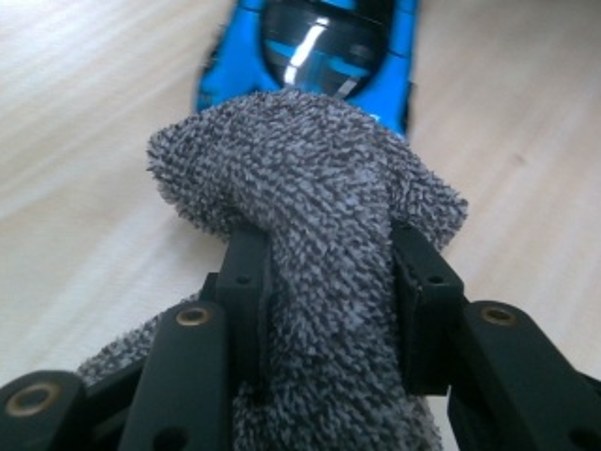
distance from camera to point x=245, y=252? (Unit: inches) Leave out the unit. 3.2
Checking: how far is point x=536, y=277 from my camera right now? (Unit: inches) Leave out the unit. 5.6
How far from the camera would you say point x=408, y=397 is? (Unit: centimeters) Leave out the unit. 7.3
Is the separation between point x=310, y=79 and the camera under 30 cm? Yes
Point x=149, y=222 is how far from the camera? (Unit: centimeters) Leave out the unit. 12.6
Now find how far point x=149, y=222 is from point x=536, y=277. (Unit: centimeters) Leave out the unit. 13.1
